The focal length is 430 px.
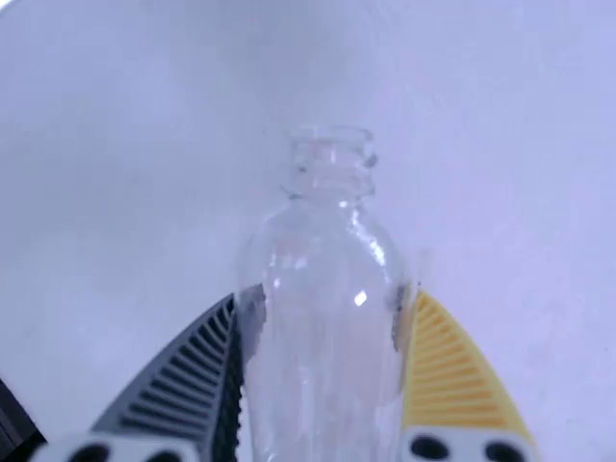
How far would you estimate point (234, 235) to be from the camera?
23.9 centimetres

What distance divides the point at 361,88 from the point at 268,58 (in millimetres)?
52

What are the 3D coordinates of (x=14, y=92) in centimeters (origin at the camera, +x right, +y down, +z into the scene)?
(-16.7, -8.0, 24.7)

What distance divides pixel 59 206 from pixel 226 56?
127 mm

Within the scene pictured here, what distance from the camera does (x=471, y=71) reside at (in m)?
0.223

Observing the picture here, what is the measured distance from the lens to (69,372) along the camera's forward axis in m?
0.255

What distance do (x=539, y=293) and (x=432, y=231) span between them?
0.063 metres

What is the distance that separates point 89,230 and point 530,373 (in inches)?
9.94

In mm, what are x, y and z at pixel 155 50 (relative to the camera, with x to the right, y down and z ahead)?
(-84, -100, 238)

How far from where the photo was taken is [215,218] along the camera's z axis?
240 mm

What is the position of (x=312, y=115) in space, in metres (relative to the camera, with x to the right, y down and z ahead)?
(0.002, -0.063, 0.231)

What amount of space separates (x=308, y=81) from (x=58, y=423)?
246 millimetres

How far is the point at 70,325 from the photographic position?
0.830 ft

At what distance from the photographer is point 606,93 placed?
21.8 centimetres

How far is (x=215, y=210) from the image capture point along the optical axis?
23.9cm

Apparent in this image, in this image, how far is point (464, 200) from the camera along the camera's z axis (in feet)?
0.744

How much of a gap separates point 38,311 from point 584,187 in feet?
1.010

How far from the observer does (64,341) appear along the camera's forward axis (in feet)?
0.834
